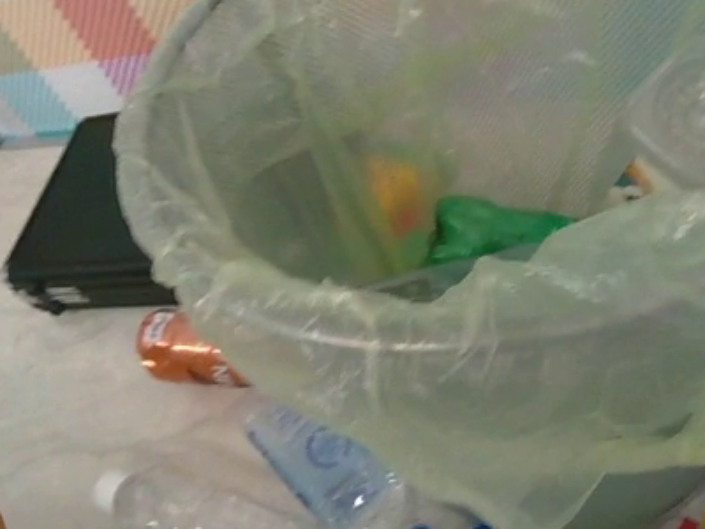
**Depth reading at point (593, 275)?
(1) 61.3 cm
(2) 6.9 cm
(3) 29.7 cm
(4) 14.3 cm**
4

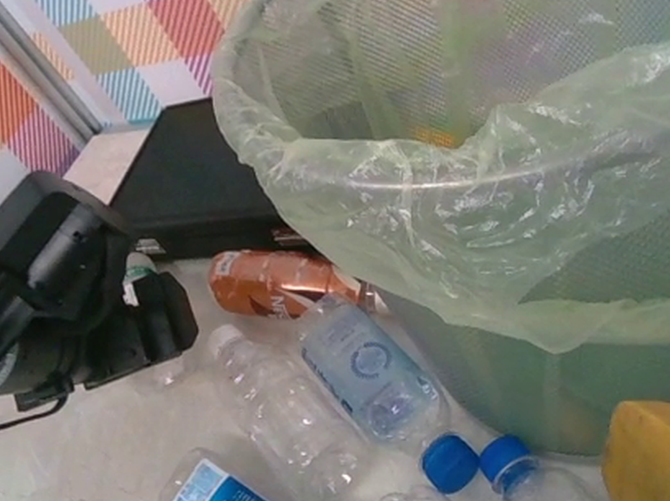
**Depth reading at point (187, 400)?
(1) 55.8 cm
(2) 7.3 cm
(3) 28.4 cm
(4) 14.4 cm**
1

